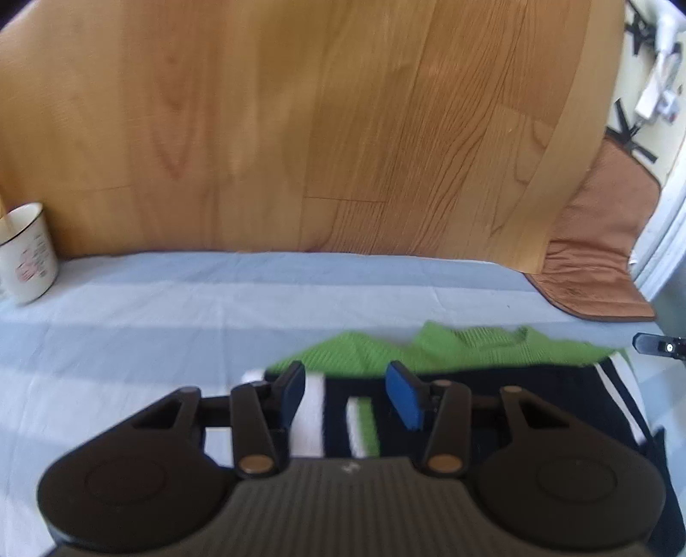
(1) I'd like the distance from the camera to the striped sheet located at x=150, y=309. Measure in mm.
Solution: 254 millimetres
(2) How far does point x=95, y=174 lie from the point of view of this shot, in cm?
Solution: 22.2 centimetres
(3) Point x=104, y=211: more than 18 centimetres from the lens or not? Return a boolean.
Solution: true
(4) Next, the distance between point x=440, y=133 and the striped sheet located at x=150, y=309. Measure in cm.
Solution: 33.1 centimetres
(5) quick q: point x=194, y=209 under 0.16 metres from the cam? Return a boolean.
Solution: false
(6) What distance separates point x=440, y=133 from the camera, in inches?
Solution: 11.3 inches
